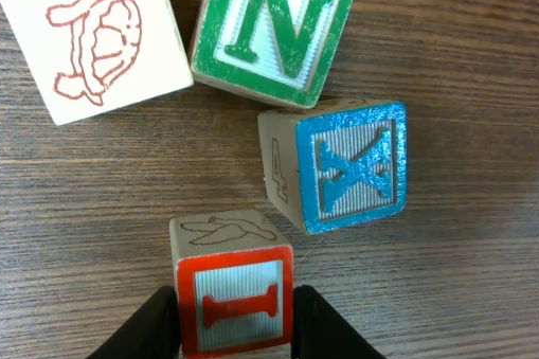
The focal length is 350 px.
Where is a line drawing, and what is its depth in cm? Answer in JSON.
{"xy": [222, 230], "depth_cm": 9.9}
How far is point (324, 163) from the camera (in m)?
0.083
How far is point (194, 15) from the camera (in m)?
0.096
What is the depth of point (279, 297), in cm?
9.1
